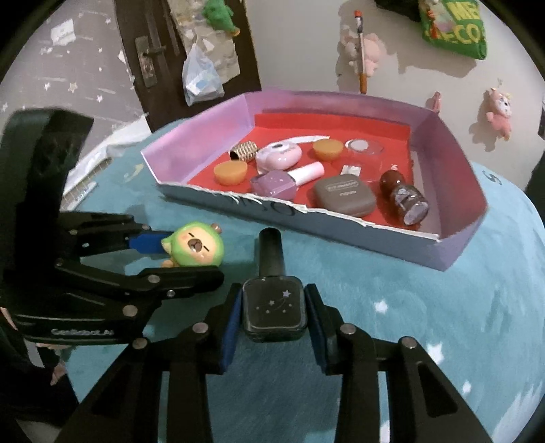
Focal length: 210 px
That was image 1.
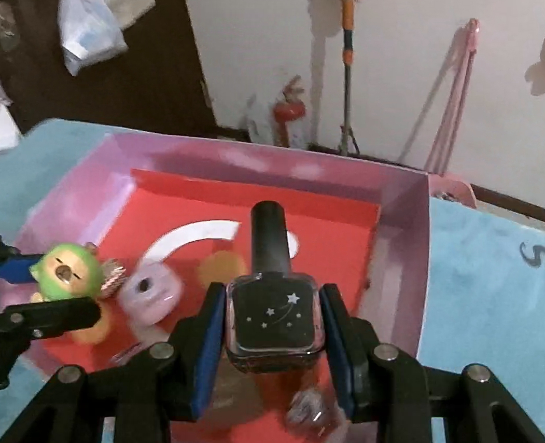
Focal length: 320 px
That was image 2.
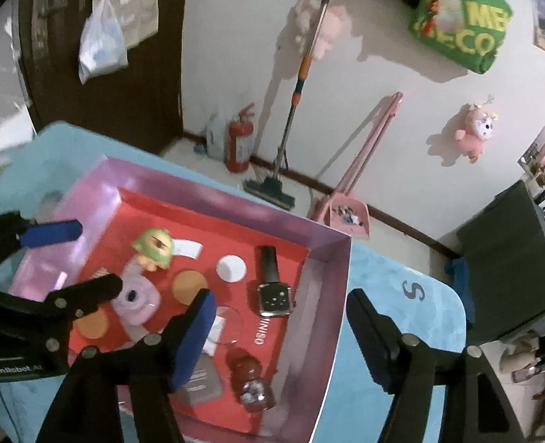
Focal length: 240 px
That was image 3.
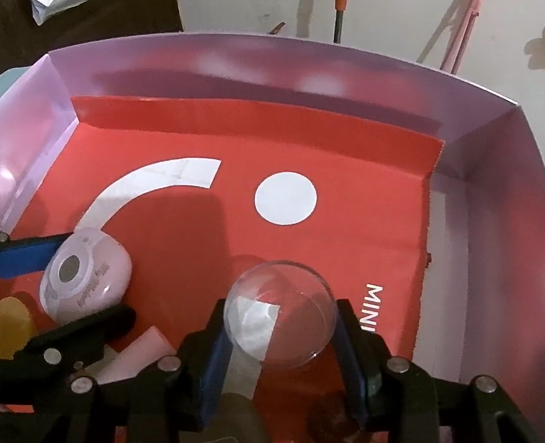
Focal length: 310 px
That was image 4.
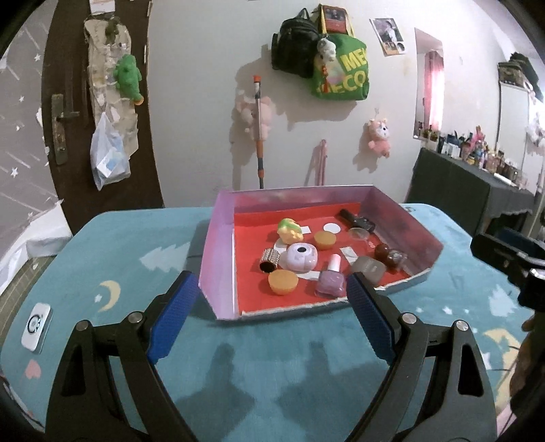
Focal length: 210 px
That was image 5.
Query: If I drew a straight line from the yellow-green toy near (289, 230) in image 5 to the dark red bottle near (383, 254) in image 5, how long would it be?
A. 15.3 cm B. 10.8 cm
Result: A
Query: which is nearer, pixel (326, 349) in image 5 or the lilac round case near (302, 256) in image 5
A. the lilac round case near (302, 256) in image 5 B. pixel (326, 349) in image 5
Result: B
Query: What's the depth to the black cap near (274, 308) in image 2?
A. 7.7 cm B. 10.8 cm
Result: B
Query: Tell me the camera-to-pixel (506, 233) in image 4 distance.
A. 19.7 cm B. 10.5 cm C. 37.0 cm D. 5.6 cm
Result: B
